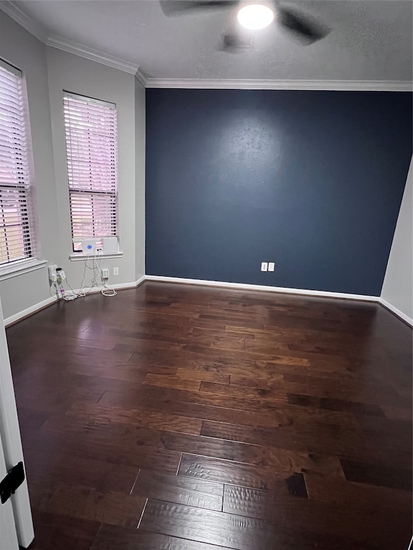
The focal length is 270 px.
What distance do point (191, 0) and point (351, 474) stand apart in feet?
10.4

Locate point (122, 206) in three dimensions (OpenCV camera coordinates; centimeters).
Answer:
(-107, -88, 346)

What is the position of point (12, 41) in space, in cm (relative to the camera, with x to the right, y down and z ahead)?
(-163, -197, 229)

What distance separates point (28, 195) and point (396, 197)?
168 inches

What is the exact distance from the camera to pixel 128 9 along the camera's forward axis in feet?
7.03

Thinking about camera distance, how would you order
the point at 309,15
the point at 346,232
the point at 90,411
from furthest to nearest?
the point at 346,232 → the point at 309,15 → the point at 90,411

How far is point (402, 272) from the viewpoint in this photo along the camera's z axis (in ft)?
10.8

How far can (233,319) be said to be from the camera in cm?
292

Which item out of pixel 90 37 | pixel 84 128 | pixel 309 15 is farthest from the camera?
pixel 84 128

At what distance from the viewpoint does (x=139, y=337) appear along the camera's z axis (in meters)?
2.44

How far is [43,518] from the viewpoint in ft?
3.41

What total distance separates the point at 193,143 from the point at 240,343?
2.70 meters

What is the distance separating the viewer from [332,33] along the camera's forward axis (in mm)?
2297

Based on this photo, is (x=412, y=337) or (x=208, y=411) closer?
(x=208, y=411)

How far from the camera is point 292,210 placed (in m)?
3.65

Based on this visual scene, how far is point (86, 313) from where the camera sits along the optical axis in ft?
9.43

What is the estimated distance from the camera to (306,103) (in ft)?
11.0

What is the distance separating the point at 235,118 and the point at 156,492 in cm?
380

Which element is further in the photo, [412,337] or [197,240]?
[197,240]

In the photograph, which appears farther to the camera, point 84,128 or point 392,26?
point 84,128

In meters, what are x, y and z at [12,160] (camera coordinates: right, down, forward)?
(-1.78, -1.05, 2.49)

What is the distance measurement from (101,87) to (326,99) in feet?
8.68

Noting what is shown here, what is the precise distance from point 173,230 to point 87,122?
1.63 meters
